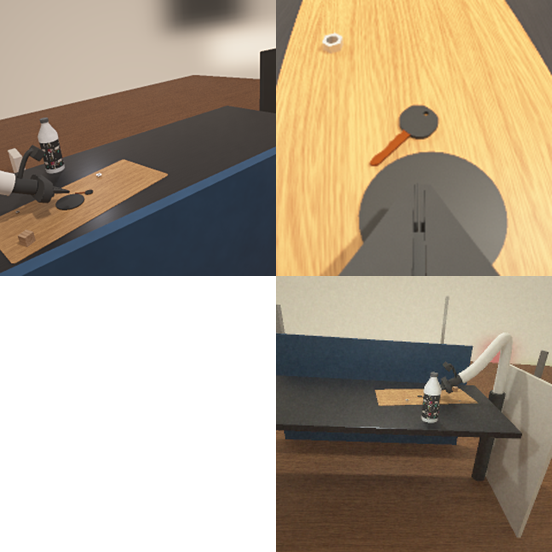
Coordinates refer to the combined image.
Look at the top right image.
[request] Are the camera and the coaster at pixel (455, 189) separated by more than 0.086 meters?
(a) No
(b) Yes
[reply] b
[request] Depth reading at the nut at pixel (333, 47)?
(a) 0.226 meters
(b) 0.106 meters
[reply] a
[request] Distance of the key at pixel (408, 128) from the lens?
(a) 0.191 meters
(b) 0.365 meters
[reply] a
